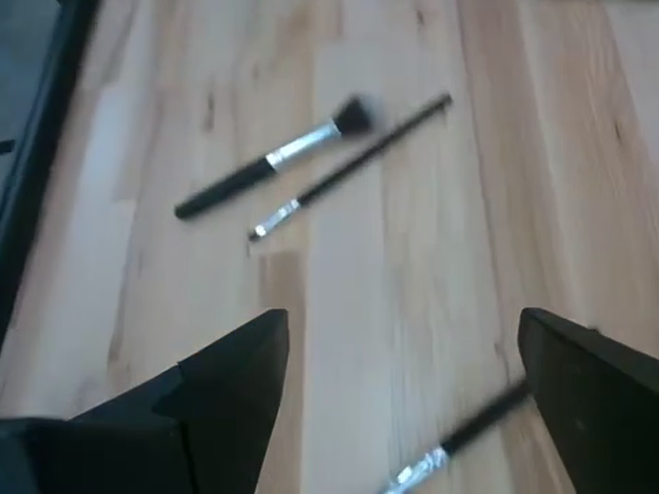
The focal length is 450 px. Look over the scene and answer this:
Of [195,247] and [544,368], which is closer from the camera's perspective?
[544,368]

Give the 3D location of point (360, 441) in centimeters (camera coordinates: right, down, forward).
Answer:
(1.5, 9.0, 20.3)

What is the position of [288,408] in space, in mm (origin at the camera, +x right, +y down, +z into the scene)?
(-20, 80, 223)

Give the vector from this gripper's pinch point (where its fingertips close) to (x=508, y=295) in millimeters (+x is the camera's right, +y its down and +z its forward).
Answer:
(63, 2, 91)

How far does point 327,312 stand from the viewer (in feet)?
0.763

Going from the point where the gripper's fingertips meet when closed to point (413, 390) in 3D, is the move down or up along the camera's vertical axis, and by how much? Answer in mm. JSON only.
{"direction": "down", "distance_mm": 46}

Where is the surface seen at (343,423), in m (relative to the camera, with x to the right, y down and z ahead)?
(0.007, 0.083, 0.209)

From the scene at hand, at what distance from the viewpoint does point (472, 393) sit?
0.626 ft

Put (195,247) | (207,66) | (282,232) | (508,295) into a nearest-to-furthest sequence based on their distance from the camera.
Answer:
(508,295)
(282,232)
(195,247)
(207,66)

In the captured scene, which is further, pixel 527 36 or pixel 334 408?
pixel 527 36

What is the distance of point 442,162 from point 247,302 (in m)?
0.132

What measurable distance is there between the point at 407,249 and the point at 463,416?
8.4cm

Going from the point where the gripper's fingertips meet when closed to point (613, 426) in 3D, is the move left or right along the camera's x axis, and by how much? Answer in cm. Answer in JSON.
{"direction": "right", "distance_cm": 2.7}

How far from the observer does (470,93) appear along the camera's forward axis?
0.800ft

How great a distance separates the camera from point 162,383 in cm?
6.9

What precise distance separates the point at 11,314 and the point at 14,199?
84mm

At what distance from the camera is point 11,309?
327 mm

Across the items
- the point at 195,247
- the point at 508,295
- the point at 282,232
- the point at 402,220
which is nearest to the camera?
the point at 508,295

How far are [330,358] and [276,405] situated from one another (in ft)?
0.423

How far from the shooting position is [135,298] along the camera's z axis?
288 mm

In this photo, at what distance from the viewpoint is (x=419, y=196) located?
0.768 ft

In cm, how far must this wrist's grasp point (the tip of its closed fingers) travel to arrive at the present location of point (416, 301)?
11.0

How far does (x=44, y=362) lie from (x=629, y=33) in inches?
15.56

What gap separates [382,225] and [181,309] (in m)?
0.129

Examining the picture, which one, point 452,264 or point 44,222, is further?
point 44,222

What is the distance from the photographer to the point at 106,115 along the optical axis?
36.7 centimetres

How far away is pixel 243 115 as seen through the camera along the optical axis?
308 mm
